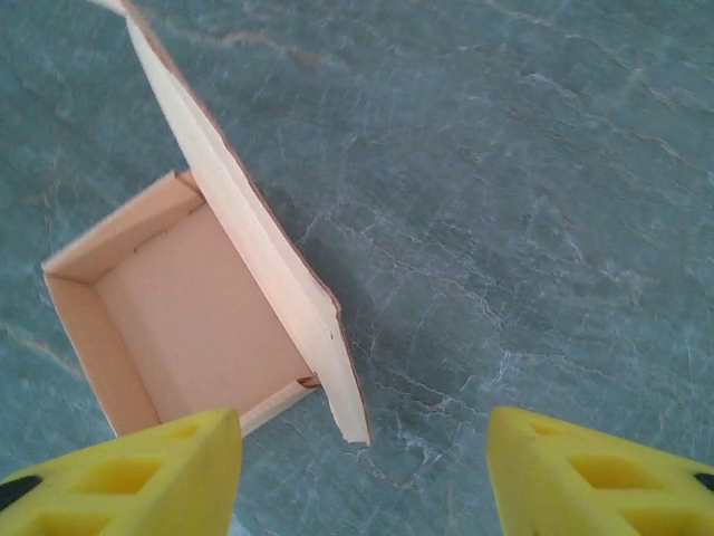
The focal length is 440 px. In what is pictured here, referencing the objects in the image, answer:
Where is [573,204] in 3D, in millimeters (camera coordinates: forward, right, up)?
(268, 131, 37)

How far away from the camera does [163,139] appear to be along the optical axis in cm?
31.3

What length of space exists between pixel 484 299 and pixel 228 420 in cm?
20.4

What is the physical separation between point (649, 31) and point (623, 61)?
2.8 cm

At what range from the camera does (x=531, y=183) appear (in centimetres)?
27.4

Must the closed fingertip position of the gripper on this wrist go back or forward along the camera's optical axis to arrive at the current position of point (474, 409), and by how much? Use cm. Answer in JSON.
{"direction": "forward", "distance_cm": 16.0}

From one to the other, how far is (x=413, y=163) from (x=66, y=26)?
30.2cm

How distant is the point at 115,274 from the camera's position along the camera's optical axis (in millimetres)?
295

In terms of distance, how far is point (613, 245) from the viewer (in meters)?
0.260

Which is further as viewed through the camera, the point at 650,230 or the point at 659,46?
the point at 659,46

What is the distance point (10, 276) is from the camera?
30.9 centimetres

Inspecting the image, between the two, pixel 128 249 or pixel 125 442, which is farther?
pixel 128 249

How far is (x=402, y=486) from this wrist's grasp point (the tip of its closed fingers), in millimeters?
183

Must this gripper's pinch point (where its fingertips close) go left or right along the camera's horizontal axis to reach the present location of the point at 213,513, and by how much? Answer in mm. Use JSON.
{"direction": "left", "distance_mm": 28}

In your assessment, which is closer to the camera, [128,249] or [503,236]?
[503,236]

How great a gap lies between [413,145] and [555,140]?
0.295 ft

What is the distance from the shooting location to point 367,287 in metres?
0.275

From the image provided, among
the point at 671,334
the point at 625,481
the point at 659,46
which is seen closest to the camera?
the point at 625,481

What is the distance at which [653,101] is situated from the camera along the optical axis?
0.898 feet

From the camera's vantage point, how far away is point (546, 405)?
0.248 meters

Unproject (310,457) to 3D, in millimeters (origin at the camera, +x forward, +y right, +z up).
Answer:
(259, -30, -115)

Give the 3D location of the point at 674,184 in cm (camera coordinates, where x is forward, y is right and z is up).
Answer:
(26.3, 19.0, 4.8)

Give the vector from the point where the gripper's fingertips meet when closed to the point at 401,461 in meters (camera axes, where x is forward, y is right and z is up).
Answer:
(0.159, 0.023, -0.079)

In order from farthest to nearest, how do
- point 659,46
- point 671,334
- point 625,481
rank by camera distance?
point 659,46 → point 671,334 → point 625,481

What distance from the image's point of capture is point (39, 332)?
0.297 metres

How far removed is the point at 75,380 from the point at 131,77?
0.731 ft

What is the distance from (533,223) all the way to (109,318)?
0.281 m
